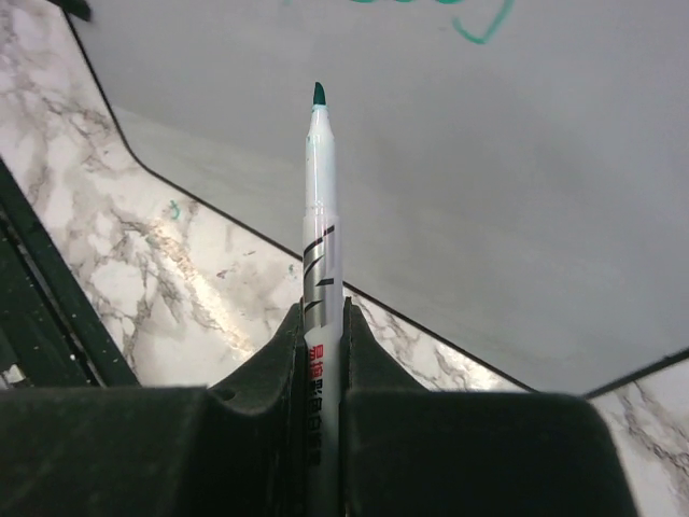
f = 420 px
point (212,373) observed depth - 34.5 cm.
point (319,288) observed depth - 10.7 cm.
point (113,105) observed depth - 33.3 cm.
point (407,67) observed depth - 15.8 cm.
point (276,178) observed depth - 28.0 cm.
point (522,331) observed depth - 25.6 cm.
